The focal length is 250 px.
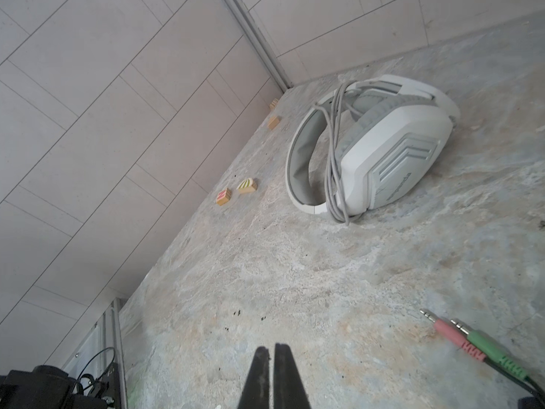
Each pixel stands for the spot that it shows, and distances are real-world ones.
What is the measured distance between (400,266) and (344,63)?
51.1 centimetres

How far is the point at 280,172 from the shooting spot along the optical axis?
1.605 ft

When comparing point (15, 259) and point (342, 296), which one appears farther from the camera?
point (15, 259)

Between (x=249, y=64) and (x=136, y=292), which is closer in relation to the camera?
(x=136, y=292)

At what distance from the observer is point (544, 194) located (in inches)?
8.10

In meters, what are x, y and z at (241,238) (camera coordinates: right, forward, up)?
(-0.056, 0.440, -0.059)

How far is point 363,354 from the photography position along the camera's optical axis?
21.6cm

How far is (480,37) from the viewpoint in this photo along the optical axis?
0.359m

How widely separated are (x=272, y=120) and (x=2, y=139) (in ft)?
1.787

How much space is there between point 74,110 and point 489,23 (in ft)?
2.491

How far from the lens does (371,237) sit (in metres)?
0.280

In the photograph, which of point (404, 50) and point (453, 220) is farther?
point (404, 50)

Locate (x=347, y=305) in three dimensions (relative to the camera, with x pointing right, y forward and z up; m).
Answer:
(0.077, 0.251, -0.098)

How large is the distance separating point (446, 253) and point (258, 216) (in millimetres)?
292

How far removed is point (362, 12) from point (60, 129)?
645mm

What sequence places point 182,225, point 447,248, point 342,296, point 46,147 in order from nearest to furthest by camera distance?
point 447,248 → point 342,296 → point 46,147 → point 182,225

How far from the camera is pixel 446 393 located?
0.170 meters

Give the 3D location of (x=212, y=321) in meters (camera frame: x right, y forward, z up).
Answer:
(-0.089, 0.363, -0.164)

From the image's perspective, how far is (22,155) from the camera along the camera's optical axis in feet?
1.653

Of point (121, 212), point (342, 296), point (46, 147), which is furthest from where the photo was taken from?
point (121, 212)

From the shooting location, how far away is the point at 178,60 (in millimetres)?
627

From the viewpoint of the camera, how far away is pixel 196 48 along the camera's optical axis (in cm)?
64.4

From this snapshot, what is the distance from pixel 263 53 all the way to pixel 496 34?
20.77 inches
